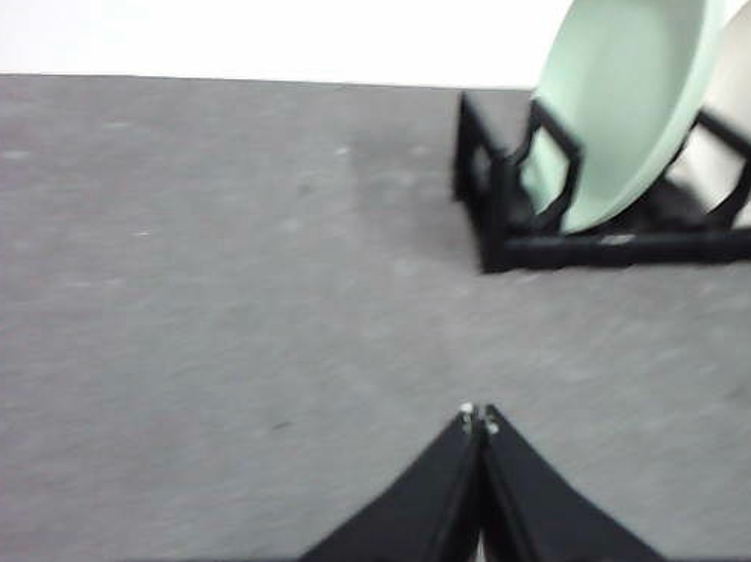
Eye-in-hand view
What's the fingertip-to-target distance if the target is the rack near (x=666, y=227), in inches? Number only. 14.2
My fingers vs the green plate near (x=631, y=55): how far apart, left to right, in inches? 3.9 right
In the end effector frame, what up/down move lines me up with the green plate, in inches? 2.2 up
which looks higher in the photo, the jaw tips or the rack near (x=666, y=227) the rack near (x=666, y=227)
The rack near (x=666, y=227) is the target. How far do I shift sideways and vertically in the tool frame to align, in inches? 5.0 right; 2.1 down
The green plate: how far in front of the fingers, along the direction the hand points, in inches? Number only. 14.4
